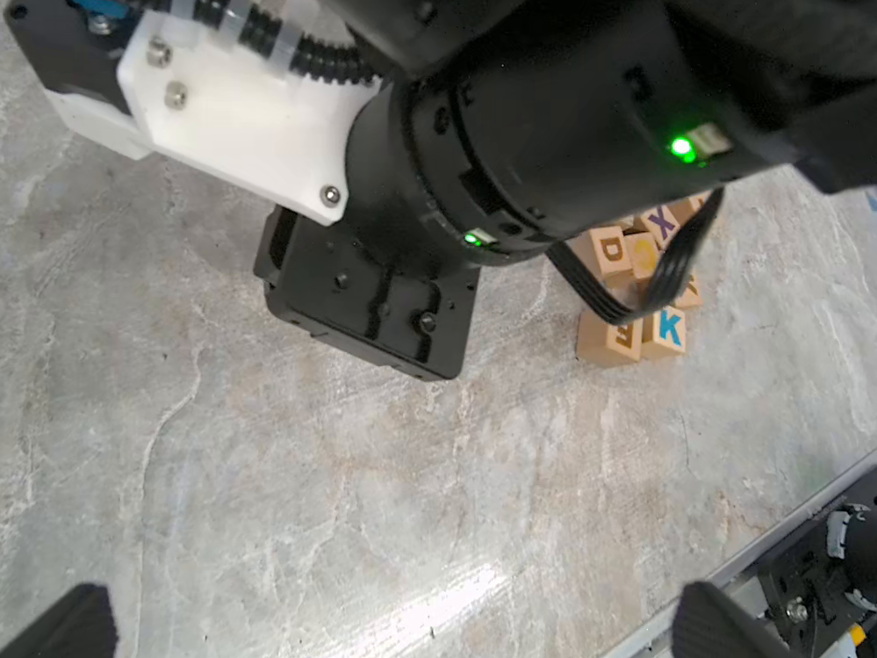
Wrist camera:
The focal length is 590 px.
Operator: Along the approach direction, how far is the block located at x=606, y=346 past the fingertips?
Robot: Roughly 10.2 in
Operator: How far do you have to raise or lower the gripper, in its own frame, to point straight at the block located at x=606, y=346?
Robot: 5.0 in down
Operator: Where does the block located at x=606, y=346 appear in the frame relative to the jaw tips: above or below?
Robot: Above
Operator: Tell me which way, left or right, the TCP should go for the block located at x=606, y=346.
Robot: Right
